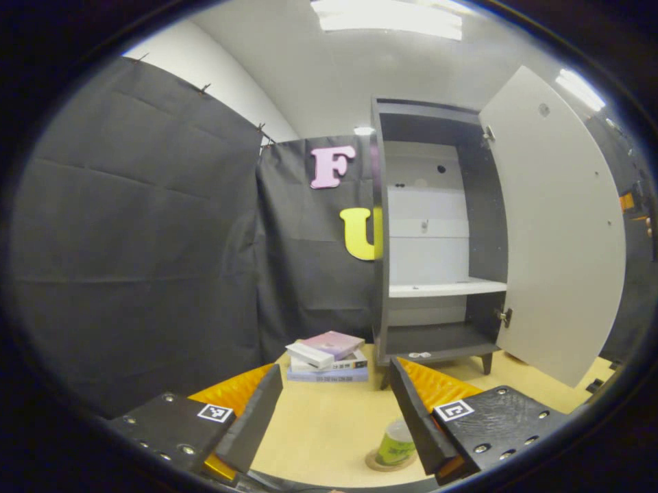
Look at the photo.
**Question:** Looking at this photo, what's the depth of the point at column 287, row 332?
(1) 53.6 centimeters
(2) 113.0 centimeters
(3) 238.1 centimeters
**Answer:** 2

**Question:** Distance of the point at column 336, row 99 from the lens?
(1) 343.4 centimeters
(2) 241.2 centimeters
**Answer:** 2

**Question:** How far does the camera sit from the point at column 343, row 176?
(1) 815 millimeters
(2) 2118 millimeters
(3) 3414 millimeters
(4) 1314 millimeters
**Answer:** 4

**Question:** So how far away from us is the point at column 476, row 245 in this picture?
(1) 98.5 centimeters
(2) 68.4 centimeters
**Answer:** 2

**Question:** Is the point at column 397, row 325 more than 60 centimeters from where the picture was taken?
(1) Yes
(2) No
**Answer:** 1

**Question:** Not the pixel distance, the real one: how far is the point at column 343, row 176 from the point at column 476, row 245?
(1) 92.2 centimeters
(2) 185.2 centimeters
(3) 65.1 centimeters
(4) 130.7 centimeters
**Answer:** 1

